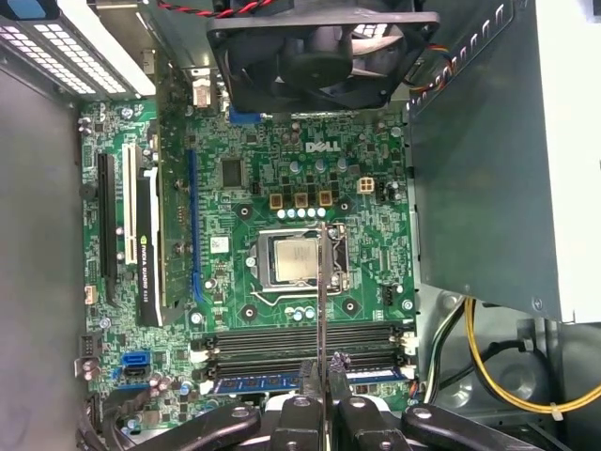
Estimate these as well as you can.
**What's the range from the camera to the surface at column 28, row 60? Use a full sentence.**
The z-distance from the camera to the surface at column 28, row 60 is 8.5 inches.

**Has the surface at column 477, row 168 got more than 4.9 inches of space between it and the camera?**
yes

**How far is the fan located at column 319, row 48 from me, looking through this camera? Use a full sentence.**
The fan located at column 319, row 48 appears at a camera distance of 6.6 inches.

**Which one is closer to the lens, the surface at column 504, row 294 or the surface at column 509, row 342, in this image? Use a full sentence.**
Comparing the surface at column 504, row 294 with the surface at column 509, row 342, the nearer to the camera is the surface at column 504, row 294.

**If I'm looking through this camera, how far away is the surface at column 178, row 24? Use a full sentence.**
The depth at the surface at column 178, row 24 is 7.6 inches.

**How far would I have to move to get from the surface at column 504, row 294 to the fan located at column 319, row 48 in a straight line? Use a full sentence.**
Measured in 3D, the distance from the surface at column 504, row 294 to the fan located at column 319, row 48 is 5.7 inches.

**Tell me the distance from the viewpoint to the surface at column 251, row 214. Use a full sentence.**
The distance from the camera to the surface at column 251, row 214 is 11.0 inches.

